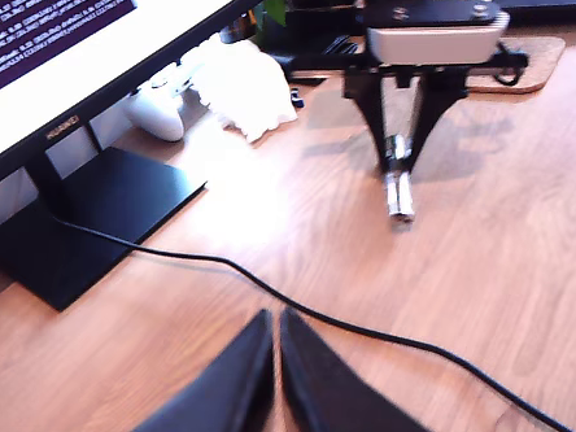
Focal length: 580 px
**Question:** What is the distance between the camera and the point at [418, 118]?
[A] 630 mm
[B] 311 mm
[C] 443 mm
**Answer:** C

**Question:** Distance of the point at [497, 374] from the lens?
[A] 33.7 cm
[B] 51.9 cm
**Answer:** A

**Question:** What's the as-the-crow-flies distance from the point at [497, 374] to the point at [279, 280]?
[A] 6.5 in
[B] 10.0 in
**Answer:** A

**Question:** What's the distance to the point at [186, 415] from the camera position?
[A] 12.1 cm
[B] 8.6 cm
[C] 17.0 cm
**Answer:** B

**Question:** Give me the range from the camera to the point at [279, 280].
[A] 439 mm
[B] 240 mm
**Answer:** A

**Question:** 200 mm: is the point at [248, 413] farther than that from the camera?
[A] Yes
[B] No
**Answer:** B

